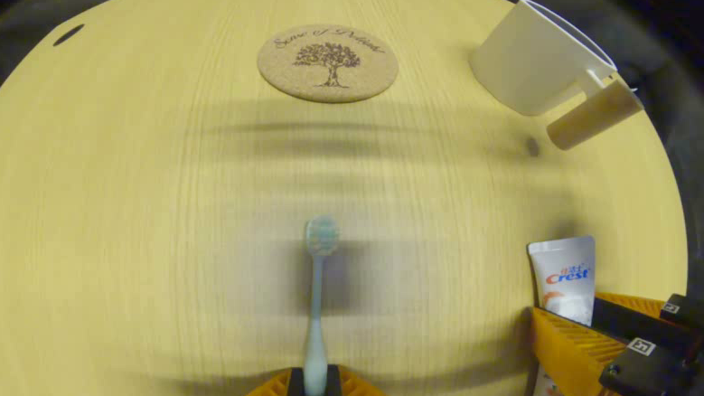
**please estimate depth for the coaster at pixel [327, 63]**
6.8 inches

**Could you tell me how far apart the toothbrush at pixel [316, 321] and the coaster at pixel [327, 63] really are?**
6.8 inches

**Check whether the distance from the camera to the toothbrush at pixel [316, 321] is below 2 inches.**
No

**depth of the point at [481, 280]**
5.7 inches

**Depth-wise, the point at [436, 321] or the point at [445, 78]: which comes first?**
The point at [436, 321]

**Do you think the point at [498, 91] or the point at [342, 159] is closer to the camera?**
The point at [342, 159]

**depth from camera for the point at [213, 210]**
5.2 inches

